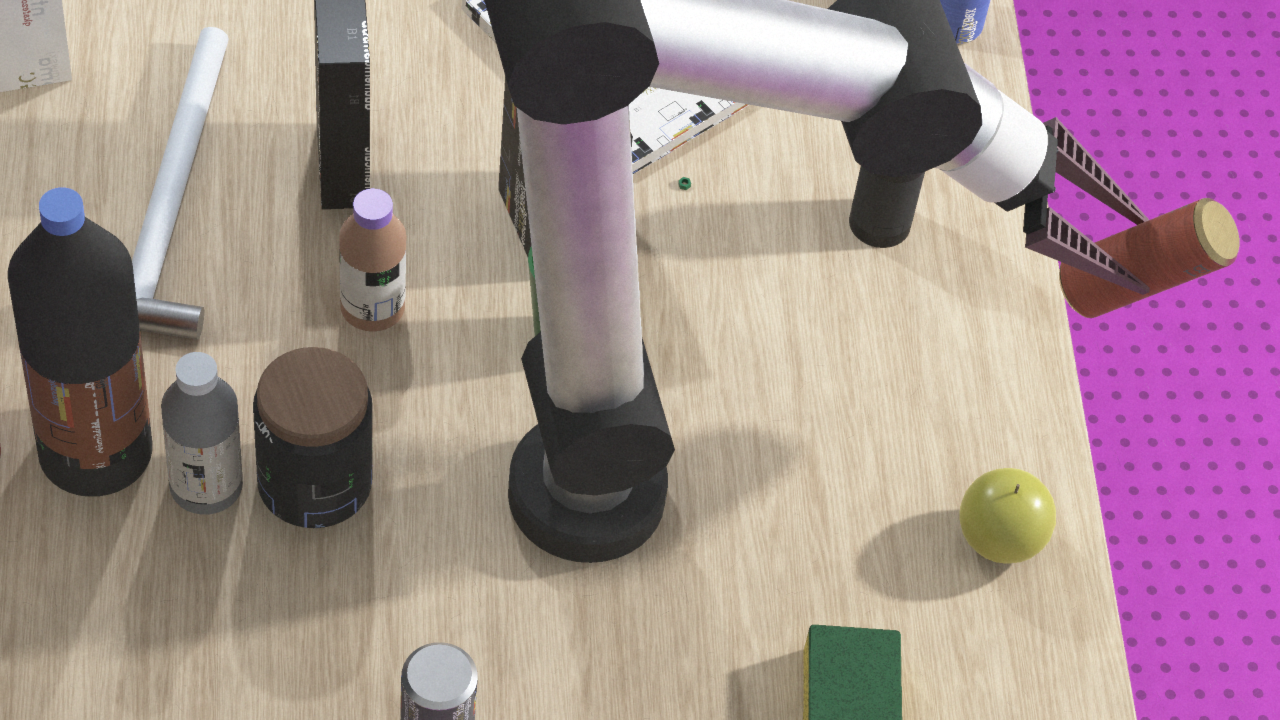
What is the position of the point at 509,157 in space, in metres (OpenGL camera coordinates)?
(-0.106, 0.165, -2.368)

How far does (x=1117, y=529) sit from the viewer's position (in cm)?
319.4

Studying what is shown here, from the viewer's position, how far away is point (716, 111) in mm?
2479

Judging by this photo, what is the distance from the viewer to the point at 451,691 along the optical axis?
79.30 inches

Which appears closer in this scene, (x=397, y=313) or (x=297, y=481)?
(x=297, y=481)

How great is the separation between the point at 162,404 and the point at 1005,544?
645 mm

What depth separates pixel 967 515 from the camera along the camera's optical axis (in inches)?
87.91

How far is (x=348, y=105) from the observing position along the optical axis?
90.56 inches

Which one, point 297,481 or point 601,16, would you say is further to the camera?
point 297,481

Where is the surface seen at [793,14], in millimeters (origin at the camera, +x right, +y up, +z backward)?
(100, 226, -1900)

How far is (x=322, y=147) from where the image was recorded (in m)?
2.340

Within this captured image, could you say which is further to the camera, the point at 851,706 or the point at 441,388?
the point at 441,388

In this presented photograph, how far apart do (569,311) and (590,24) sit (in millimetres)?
325

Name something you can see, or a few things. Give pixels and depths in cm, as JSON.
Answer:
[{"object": "hammer", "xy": [173, 193], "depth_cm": 237.7}, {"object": "bottle", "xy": [372, 263], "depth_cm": 226.7}]

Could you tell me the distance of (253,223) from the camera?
2.395 meters

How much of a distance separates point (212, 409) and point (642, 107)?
0.527 m

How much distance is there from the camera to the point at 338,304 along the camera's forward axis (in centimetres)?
235.6

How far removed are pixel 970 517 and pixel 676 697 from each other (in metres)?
0.267
